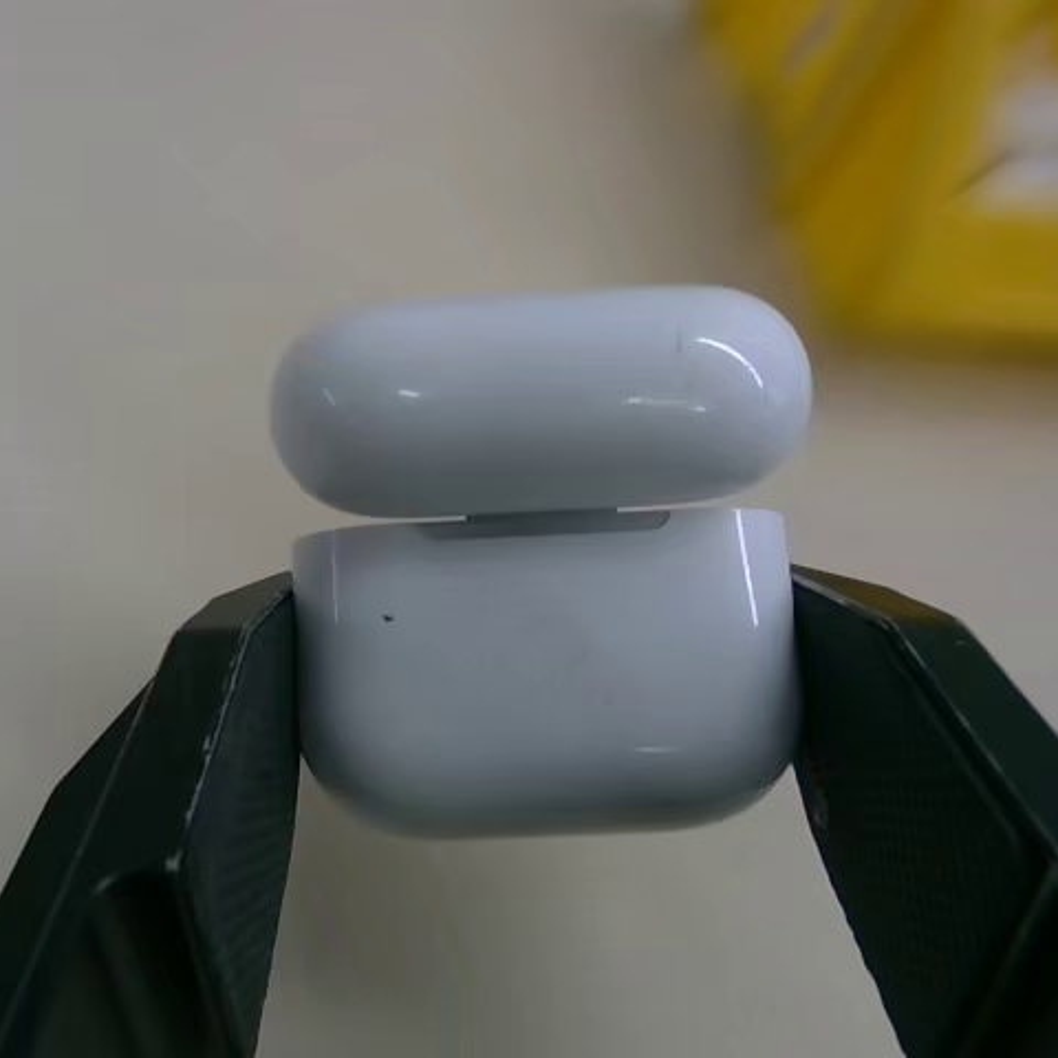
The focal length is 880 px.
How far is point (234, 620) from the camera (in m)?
0.080
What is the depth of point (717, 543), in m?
0.083
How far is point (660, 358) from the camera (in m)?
0.075
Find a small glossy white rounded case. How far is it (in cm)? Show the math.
Pixel: (552, 660)
Edge pixels: (295, 576), (786, 550)
Apparent size = sqrt((786 - 295)^2 + (576 - 550)^2) = 492 px
True size: about 4.9 cm
Depth = focal length * true size / apparent size = 880 * 4.9 / 492 = 8.8 cm
